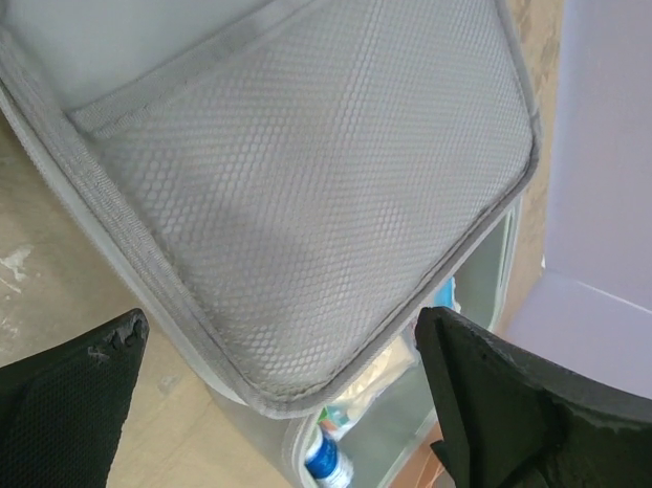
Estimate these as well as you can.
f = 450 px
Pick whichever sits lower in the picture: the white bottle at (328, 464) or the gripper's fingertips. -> the white bottle at (328, 464)
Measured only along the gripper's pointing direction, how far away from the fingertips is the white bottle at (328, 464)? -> 2.3 cm
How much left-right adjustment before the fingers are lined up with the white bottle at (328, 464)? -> right by 1.8 cm
